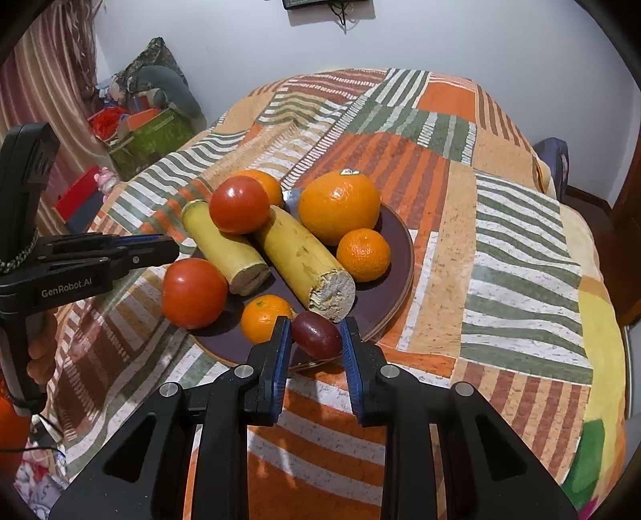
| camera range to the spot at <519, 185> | 21 cm |
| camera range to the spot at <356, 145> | 30 cm |
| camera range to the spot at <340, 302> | 15 cm |
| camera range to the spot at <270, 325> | 14 cm |
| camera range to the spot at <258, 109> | 43 cm |
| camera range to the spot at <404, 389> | 7 cm |
